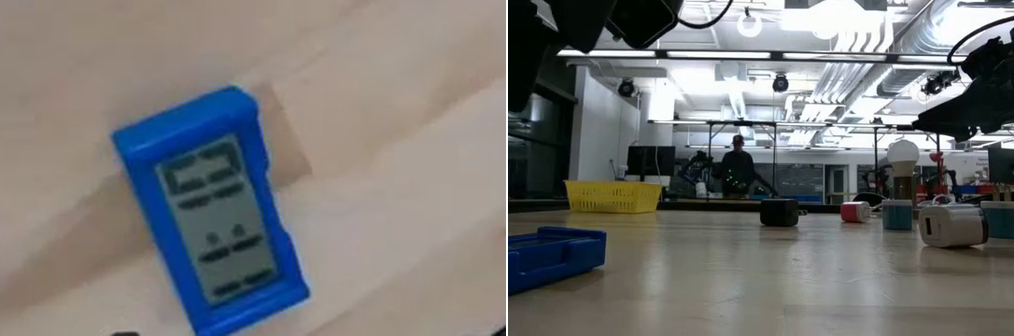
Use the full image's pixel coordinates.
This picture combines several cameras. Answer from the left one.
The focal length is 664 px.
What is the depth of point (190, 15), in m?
0.16
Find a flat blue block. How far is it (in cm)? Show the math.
Position in the image: (213, 239)
Edges: (155, 240), (270, 193)
Size in pixels = √((270 - 155)² + (240 - 193)²) = 124 px
Real size ≈ 3.2 cm
Distance from the camera = focal length · real size / size in pixels = 664 · 3.2 / 124 = 17.1 cm
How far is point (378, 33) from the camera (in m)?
0.18
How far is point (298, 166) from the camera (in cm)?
18.8
